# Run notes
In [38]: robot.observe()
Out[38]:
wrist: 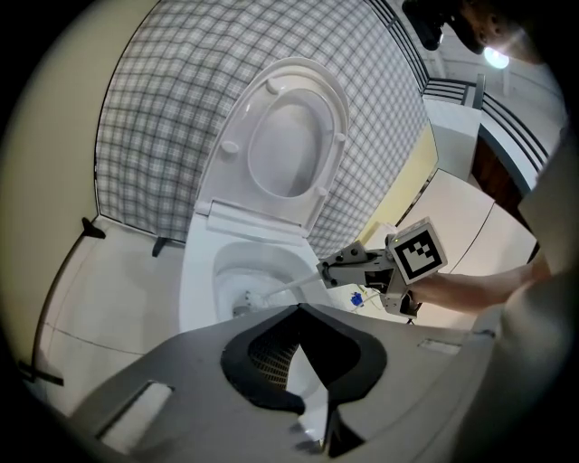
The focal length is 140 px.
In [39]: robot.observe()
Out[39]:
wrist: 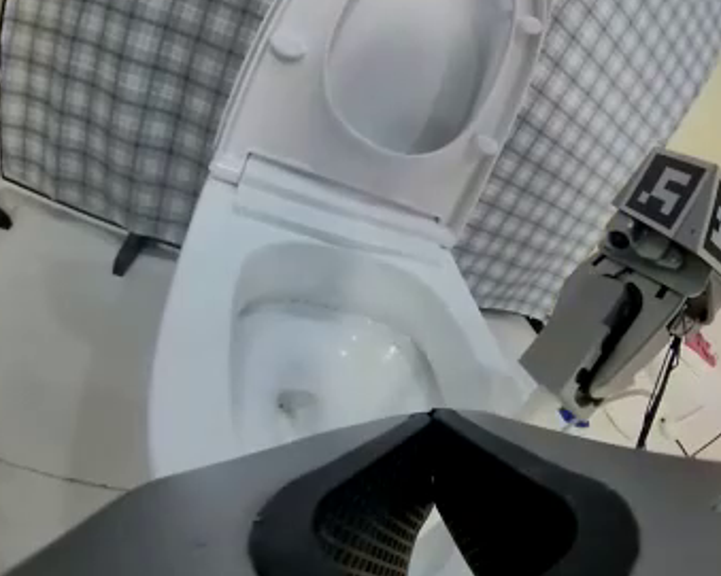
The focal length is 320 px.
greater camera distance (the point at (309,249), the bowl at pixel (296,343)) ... bowl at pixel (296,343)
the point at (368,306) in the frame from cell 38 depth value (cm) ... 107
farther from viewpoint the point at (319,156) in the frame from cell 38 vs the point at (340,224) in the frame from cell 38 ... point at (340,224) in the frame from cell 38
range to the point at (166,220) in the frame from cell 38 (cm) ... 54
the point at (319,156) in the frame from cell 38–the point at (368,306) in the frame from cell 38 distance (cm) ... 129
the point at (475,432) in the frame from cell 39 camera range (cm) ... 9
